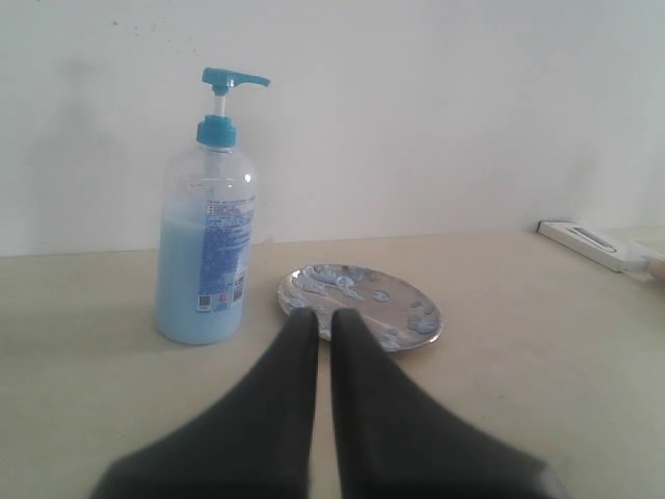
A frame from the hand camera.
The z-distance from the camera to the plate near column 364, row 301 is 648 mm.
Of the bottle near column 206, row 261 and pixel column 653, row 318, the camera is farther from pixel column 653, row 318.
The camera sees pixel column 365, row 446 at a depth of 61 mm.
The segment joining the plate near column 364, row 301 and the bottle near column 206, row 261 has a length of 232 mm.
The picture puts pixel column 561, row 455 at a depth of 462 mm.
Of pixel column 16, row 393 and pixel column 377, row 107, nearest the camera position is pixel column 16, row 393.
